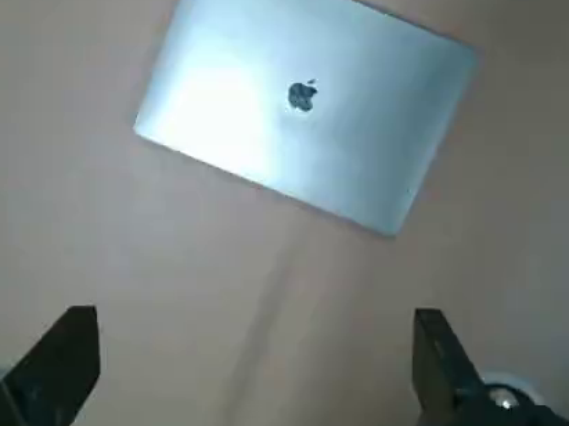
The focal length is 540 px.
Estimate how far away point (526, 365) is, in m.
0.599
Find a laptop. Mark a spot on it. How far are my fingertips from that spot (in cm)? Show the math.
Where the fingertips would meet: pixel (259, 315), depth: about 15.6 cm
Laptop: pixel (299, 89), depth: about 56.0 cm
Ahead = object depth - fingertip depth = 56.0 - 15.6 = 40.4 cm
Right of the fingertips: about 2.1 cm
Down from the fingertips: about -10.5 cm
Distance = sqrt(ahead^2 + right^2 + down^2) = sqrt(40.4^2 + 2.1^2 + (-10.5)^2) = 41.8 cm
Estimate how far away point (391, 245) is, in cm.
58.3
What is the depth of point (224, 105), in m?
0.565
